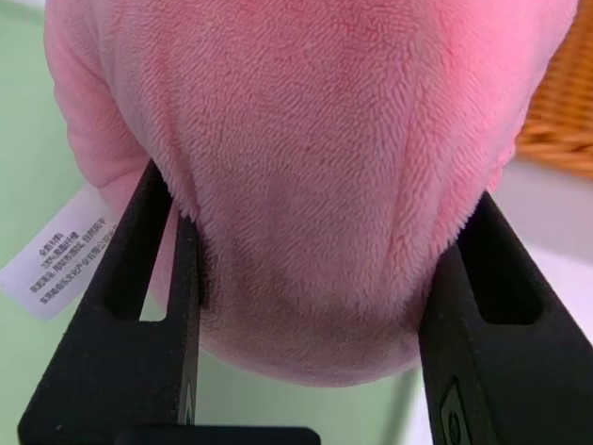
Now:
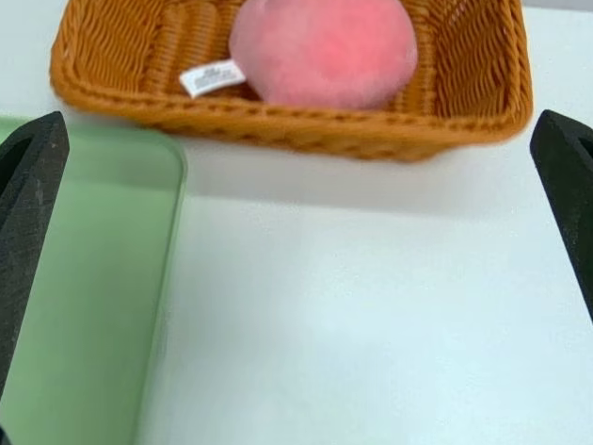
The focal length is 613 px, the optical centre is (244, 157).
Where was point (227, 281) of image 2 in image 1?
hidden
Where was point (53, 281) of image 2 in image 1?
hidden
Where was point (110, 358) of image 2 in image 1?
[330, 439]
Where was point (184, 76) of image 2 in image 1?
hidden
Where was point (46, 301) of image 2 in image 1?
hidden
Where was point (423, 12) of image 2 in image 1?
out of view
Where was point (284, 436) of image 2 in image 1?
out of view
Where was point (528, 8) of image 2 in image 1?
out of view
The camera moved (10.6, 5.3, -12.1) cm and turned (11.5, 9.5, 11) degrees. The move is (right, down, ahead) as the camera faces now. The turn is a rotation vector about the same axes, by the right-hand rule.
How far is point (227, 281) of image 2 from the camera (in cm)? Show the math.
Match in image 1: hidden, so can't triangulate
Depth ~ 39.9 cm
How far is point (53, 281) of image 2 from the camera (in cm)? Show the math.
Match in image 1: hidden, so can't triangulate
Depth ~ 39.7 cm
